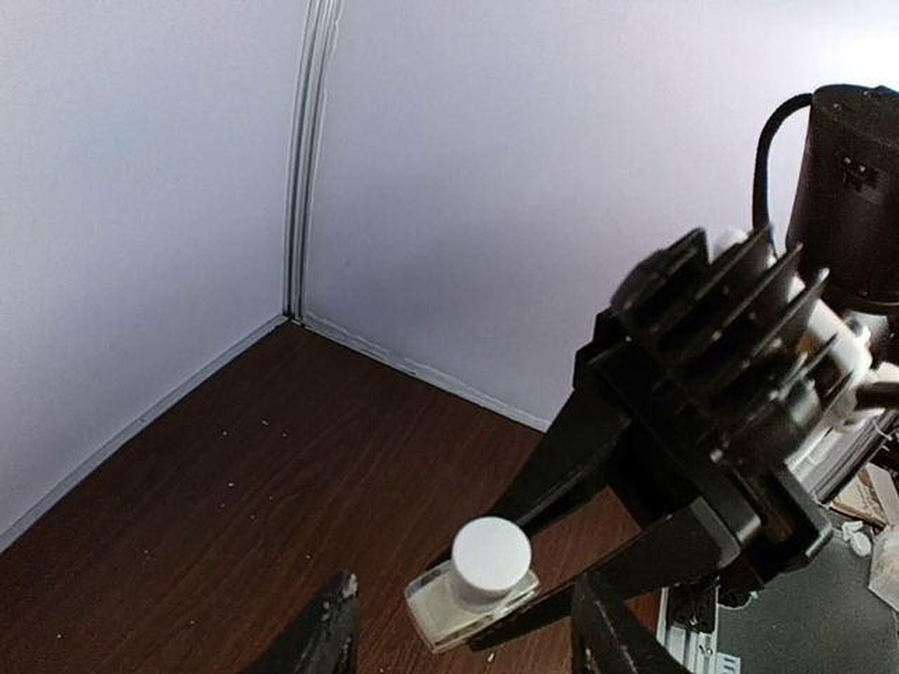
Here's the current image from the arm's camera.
<question>Please report the left/right offset of the small bottle from the gripper. Tell me briefly.</question>
<answer>Close to 0.3 centimetres to the right.</answer>
<question>Is the robot's tool lined up with the white cylindrical cap at (492,551), allowing 3 centimetres of error?</question>
<answer>yes</answer>
